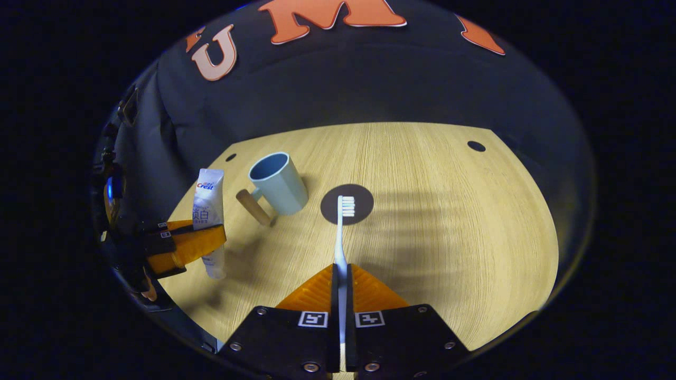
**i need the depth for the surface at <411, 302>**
Around 15.0 centimeters.

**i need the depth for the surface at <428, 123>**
Around 42.3 centimeters.

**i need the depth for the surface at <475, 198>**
Around 22.5 centimeters.

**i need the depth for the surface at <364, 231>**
Around 23.5 centimeters.

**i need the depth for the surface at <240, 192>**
Around 20.3 centimeters.

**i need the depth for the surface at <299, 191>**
Around 26.7 centimeters.

